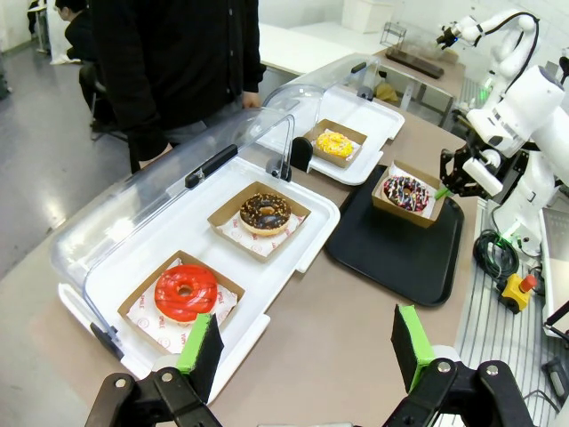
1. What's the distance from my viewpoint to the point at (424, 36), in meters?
2.064 meters or so.
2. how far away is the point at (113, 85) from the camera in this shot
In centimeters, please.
Its depth is about 54.7 centimeters.
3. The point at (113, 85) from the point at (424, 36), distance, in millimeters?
Somewhere around 2382 millimeters.
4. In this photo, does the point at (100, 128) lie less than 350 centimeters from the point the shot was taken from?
yes
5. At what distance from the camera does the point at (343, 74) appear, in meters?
It's 0.701 meters away.
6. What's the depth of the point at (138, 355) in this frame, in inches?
14.7 inches from the camera.
